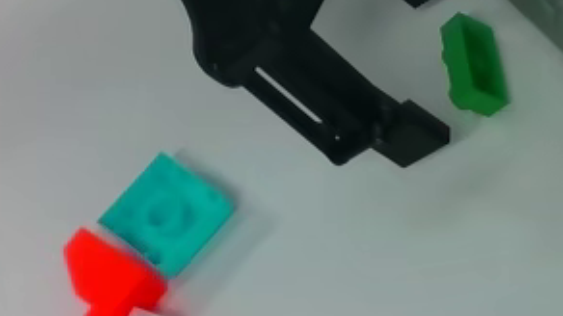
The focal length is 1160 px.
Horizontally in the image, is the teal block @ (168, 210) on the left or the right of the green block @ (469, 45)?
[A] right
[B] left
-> B
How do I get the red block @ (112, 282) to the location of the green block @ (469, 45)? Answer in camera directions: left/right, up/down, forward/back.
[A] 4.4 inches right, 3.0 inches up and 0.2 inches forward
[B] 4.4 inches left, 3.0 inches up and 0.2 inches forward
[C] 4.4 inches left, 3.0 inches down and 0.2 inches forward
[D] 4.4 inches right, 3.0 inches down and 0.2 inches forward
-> A
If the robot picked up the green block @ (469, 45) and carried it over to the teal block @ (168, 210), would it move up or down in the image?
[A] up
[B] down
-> B
